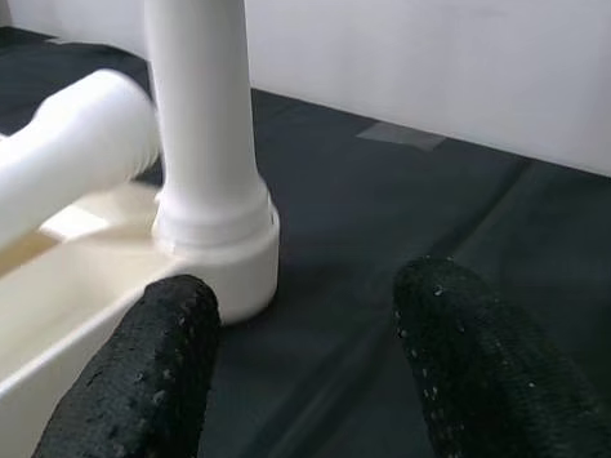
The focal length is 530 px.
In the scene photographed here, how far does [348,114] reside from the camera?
1.695 ft

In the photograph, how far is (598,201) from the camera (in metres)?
0.371

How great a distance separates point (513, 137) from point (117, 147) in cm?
31.7

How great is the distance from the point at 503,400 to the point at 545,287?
0.249m

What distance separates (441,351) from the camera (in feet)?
0.272

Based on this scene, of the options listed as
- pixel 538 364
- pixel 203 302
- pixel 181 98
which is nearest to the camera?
pixel 538 364

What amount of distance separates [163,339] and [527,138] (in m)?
0.416

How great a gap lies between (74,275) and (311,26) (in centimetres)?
36.0

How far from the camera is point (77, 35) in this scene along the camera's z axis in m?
0.786

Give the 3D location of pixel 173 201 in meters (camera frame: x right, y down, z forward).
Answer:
(-0.060, -0.012, 0.239)

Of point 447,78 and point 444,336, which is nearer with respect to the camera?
point 444,336

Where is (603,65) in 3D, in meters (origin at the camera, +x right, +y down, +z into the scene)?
(0.206, -0.113, 0.381)

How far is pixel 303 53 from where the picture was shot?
531mm

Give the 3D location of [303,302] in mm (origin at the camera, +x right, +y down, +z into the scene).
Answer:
(-1, 39, 276)

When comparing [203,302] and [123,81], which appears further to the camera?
[123,81]

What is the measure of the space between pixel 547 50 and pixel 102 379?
0.418 metres

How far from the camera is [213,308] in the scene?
9.6 centimetres

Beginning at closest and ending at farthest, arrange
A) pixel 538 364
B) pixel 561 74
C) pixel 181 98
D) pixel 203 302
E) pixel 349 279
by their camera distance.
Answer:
pixel 538 364 → pixel 203 302 → pixel 181 98 → pixel 349 279 → pixel 561 74

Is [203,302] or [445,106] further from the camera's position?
[445,106]

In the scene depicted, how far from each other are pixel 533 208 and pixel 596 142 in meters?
0.087

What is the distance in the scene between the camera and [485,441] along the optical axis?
0.069 meters

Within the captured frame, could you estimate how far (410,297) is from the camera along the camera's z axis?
96mm

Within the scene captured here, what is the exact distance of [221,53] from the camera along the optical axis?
0.713ft
